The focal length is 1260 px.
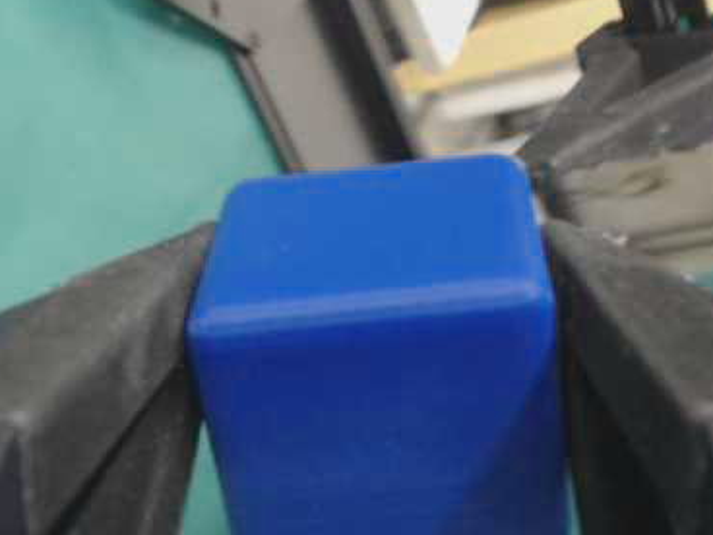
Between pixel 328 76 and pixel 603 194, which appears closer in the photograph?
pixel 328 76

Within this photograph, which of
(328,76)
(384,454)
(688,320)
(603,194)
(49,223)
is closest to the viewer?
(688,320)

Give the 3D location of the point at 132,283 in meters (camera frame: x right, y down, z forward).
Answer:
(-0.023, 0.002, 0.129)

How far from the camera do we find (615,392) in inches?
4.52

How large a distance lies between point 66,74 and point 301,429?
448 mm

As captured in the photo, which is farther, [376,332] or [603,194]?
[603,194]

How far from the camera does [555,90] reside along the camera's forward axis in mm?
2075

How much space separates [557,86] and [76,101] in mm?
1596

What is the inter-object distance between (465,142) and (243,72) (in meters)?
1.51

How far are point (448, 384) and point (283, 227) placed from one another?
2.7 cm

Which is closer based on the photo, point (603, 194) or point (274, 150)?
point (274, 150)

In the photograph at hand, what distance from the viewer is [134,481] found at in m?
0.13

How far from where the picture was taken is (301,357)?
0.13 meters

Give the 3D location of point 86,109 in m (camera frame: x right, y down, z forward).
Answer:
(-0.120, -0.070, 0.563)

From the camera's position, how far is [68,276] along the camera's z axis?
54.0cm

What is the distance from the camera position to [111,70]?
58.4 centimetres

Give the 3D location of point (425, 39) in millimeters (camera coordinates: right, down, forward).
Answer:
(54, -177, 977)

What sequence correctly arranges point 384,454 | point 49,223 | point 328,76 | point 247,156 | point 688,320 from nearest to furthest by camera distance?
point 688,320 < point 384,454 < point 49,223 < point 247,156 < point 328,76

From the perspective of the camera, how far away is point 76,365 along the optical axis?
0.11m

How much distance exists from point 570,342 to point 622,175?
7.310 ft

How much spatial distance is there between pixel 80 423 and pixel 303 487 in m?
0.04

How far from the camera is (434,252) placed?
0.14 metres

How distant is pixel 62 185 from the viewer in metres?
0.54
